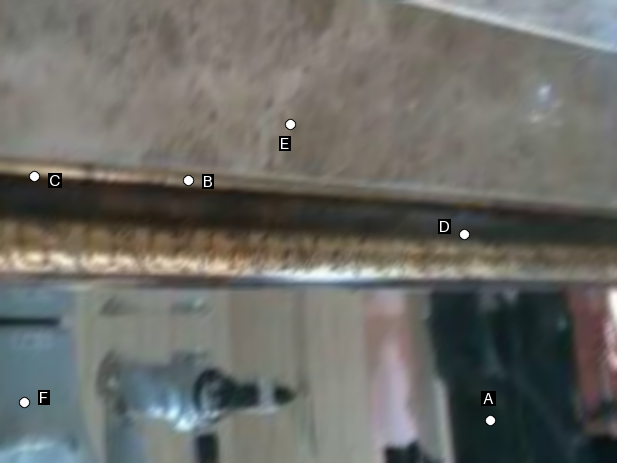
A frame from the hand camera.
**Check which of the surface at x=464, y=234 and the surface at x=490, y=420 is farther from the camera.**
For the surface at x=464, y=234 versus the surface at x=490, y=420, the deeper object is the surface at x=490, y=420.

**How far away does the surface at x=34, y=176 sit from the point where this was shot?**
The distance between the lens and the surface at x=34, y=176 is 36.2 cm.

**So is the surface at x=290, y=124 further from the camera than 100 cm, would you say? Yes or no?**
no

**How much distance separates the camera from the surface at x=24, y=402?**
From the viewpoint of this photo, the surface at x=24, y=402 is 103.1 cm away.

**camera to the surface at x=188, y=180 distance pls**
From where the picture was taken, the surface at x=188, y=180 is about 41.8 cm away.

